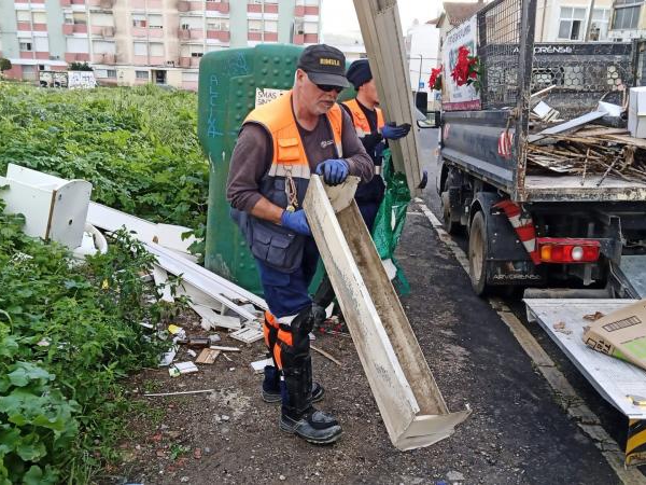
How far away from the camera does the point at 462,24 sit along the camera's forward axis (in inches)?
251

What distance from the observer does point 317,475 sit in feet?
9.42

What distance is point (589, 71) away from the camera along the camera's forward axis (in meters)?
6.67

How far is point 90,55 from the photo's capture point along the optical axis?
58.3 m

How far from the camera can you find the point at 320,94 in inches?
111

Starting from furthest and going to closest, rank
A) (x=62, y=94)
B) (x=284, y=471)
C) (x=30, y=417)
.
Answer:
(x=62, y=94), (x=284, y=471), (x=30, y=417)

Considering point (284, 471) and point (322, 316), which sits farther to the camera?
point (322, 316)

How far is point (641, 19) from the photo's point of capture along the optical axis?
90.2 ft

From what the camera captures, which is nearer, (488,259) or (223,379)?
(223,379)

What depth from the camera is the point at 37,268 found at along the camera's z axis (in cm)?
409

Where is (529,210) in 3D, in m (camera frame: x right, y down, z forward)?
(1.62, -0.25, 4.37)

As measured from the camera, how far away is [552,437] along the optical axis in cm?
321

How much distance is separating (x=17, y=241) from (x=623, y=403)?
4.45m

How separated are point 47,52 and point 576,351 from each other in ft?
217

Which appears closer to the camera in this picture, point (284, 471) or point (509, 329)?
point (284, 471)

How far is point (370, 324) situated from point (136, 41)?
63.4 meters

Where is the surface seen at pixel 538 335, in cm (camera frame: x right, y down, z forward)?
(179, 77, 462)

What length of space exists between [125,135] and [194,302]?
6.13m

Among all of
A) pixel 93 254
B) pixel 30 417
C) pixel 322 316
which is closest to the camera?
pixel 30 417

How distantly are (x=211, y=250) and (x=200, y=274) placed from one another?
284 mm

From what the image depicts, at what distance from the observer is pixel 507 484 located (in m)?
2.82

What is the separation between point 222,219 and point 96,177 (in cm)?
259

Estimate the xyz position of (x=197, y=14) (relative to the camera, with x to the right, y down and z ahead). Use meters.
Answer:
(-12.78, -23.26, 57.98)
